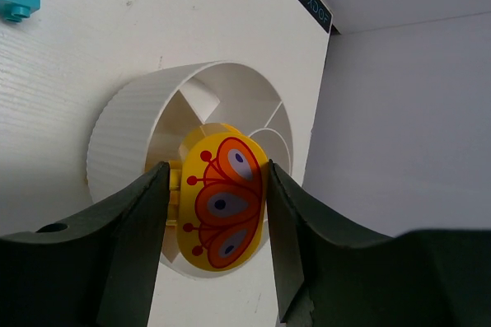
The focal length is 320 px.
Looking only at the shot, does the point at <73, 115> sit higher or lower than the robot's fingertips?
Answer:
The point at <73, 115> is higher in the shot.
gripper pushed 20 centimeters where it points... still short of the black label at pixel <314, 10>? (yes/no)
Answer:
Yes
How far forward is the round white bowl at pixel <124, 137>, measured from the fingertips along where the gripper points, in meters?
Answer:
That'd be 0.03 meters.
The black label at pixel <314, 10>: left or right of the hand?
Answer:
From what I can see, right.
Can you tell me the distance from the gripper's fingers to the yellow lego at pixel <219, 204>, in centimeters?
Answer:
2 centimeters, roughly.
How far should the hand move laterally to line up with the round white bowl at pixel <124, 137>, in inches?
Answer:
Just about 2 inches left.
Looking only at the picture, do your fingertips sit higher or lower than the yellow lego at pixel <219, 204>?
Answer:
The fingertips are higher in the picture.
